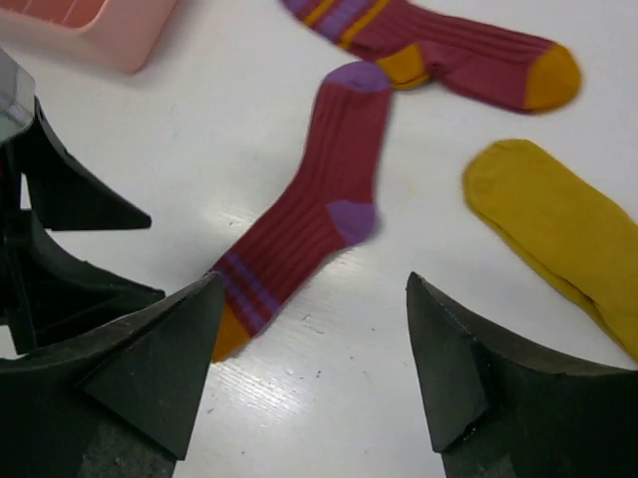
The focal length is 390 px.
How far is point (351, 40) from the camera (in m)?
0.412
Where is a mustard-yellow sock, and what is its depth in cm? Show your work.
Position in the image: (572, 234)
Edge pixels: (541, 275), (608, 199)
Size in the image = sqrt((608 - 541)^2 + (275 - 199)^2) = 101 px
Physical size ≈ 8.5 cm
Distance from the camera = focal length * physical size / size in the image = 390 * 8.5 / 101 = 32.8 cm
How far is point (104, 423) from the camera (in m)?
0.076
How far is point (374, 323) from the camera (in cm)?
35.3
